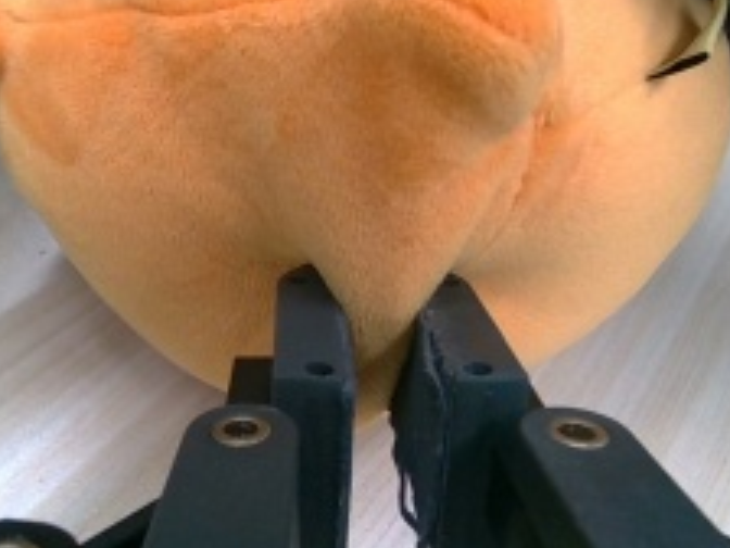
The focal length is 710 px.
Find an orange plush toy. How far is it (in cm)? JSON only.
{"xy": [324, 83], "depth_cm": 8.6}
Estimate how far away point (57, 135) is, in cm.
10.7
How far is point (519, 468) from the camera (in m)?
0.07
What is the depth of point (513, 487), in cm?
7.3
